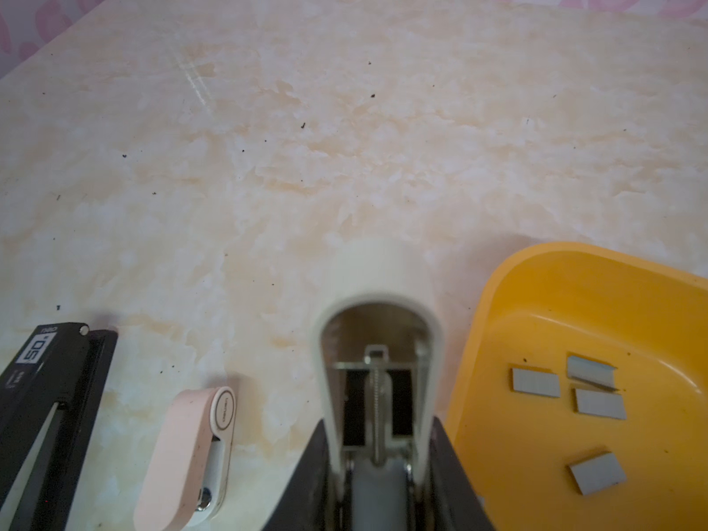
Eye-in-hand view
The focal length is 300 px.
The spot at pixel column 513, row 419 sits 17.1 cm from the camera.
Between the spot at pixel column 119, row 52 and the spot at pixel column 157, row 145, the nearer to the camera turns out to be the spot at pixel column 157, row 145.
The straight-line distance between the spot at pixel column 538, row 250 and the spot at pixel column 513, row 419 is 9.7 cm.
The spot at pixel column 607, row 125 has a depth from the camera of 26.5 cm.
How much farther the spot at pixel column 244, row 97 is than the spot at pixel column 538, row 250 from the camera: 19.5 cm.
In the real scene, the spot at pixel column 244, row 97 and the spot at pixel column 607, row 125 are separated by 37.5 cm, point to point.
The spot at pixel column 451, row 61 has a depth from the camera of 33.3 cm.
